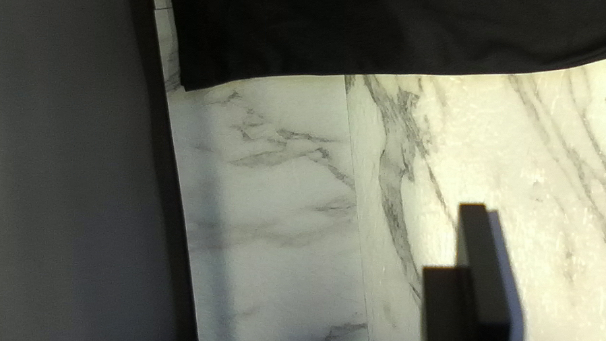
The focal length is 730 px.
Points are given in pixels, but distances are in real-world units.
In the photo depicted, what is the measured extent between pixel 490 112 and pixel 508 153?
3.4 cm

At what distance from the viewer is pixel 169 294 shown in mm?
658

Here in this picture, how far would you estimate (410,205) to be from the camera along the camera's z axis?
1.878 feet

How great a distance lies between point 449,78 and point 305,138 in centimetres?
12.6

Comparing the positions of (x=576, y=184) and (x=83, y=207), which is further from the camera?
(x=83, y=207)

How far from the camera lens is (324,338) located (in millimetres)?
612

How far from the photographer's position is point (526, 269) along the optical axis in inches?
21.49

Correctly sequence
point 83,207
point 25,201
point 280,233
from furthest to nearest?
point 280,233, point 83,207, point 25,201

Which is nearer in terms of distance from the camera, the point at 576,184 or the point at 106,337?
the point at 576,184

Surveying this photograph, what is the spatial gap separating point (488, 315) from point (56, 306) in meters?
0.487

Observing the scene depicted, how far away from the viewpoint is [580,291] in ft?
1.750

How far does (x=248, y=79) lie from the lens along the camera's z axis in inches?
23.87

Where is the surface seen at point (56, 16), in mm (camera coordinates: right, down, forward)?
(-173, -109, 560)

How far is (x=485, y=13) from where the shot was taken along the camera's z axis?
21.03 inches

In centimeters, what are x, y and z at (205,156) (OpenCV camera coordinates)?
(-7.9, -1.1, 62.8)

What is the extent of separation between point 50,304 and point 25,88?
0.492 feet

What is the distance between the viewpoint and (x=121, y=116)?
61.9cm

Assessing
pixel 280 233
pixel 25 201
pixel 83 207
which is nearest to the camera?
pixel 25 201

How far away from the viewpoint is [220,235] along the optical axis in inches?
24.92

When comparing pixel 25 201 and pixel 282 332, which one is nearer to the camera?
pixel 25 201

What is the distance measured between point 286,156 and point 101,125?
144 millimetres

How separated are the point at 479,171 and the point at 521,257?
7.5 centimetres

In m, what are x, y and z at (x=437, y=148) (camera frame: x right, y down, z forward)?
(0.104, -0.017, 0.559)
